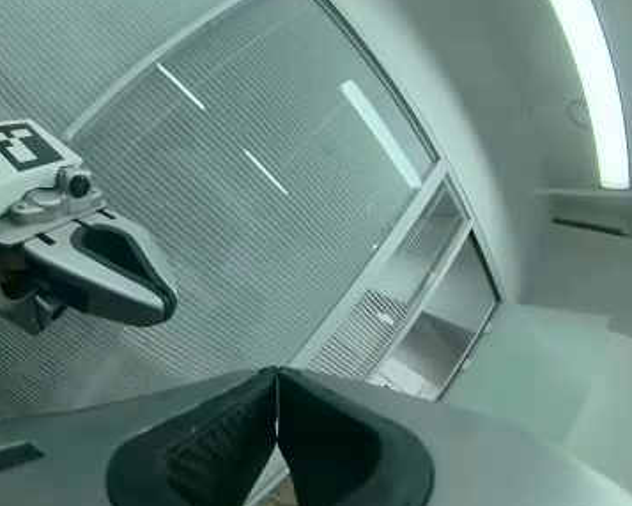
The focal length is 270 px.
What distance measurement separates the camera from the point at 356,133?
1.253 m

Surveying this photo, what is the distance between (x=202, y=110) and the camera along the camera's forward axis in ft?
2.923

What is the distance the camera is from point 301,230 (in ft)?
3.932

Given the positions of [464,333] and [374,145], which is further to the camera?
[464,333]

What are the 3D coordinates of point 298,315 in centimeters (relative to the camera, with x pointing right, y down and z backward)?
(-8.2, 30.4, -127.3)

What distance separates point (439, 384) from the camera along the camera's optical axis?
2302 mm

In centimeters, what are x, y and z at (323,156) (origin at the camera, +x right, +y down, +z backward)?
(3.8, -44.1, -118.3)

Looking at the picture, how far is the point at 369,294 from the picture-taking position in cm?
146.6

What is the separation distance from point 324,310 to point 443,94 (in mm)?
1525

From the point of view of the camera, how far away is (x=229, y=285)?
1.074 meters

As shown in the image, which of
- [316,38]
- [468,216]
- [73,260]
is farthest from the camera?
[468,216]

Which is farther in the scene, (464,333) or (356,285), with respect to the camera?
(464,333)

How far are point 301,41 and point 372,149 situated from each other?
2.054 ft

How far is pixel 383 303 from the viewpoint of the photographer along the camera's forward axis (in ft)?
5.053

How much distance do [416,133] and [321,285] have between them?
1036mm

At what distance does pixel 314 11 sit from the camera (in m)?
1.026

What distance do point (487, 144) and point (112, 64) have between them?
235.3cm

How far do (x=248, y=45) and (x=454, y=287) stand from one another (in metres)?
2.095

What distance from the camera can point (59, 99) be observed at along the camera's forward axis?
2.023 ft

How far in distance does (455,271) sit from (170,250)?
1965 mm

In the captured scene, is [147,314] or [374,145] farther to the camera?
[374,145]

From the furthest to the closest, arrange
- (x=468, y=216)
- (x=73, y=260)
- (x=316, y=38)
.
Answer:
(x=468, y=216) → (x=316, y=38) → (x=73, y=260)

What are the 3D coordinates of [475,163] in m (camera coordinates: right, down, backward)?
(1.168, -0.634, -1.773)
